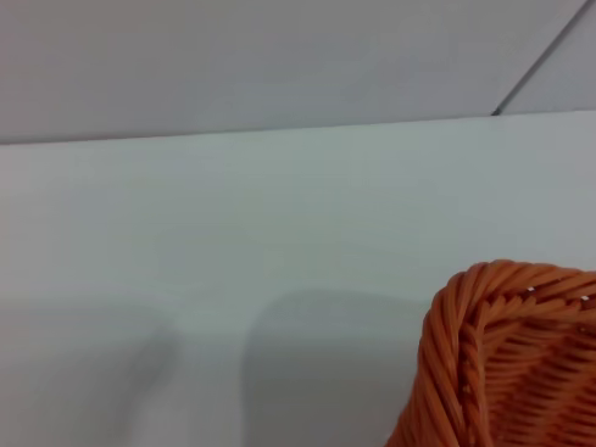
**Question:** How far back from the lens is the table at pixel 116,234?
(1) 59.1 cm (2) 29.3 cm (3) 14.5 cm (4) 7.2 cm
**Answer:** 2

**Question:** How much distance separates the camera from the point at 384,59?
(1) 48.8 cm (2) 22.4 cm (3) 33.1 cm
**Answer:** 3

**Question:** Tell me how far into the scene the orange basket at pixel 518,404 sits, measured from the camera.
(1) 28.2 cm (2) 52.8 cm
**Answer:** 1

**Question:** Could you figure out which of the point at 366,288 and the point at 12,27 is farther away?
(1) the point at 12,27 (2) the point at 366,288
**Answer:** 2

**Question:** Please tell me the depth of the point at 272,300 as seen from the camera.
(1) 46.2 cm (2) 29.9 cm
**Answer:** 2

**Question:** depth from camera for the point at 201,133
(1) 60.7 cm (2) 33.7 cm (3) 18.7 cm
**Answer:** 2

